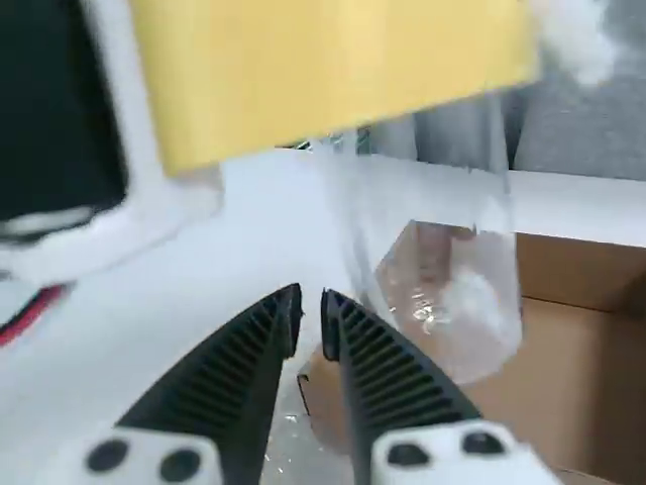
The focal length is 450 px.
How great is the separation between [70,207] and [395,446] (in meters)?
0.063

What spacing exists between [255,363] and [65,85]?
67 millimetres

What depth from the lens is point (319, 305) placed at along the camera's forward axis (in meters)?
0.358

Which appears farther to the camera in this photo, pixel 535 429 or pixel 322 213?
pixel 322 213

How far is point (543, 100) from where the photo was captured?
16.05 inches

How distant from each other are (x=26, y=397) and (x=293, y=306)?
0.982 ft

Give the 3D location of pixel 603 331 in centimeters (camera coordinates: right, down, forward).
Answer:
(16.6, 5.5, 28.2)

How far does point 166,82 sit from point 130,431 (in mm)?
56

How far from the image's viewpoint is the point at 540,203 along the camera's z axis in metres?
0.418

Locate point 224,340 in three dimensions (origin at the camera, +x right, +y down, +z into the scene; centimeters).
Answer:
(-2.6, 2.3, 11.0)

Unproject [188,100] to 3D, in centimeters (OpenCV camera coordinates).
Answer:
(-2.1, -2.0, 6.4)

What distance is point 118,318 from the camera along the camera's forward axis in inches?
15.32

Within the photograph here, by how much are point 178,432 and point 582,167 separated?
437mm

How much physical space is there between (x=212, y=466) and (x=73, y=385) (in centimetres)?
31.6

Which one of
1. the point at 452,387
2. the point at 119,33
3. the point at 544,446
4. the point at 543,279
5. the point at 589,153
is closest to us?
the point at 119,33

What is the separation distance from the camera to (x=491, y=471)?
0.069 m

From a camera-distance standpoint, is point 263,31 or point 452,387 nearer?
point 263,31

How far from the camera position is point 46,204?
0.066 metres

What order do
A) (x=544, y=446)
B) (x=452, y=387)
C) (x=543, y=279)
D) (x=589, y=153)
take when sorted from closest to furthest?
1. (x=452, y=387)
2. (x=544, y=446)
3. (x=543, y=279)
4. (x=589, y=153)

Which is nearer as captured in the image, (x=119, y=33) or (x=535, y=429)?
(x=119, y=33)

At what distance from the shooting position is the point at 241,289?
39.3cm

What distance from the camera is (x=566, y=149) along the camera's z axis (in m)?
0.419

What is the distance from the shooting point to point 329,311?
12.9 centimetres
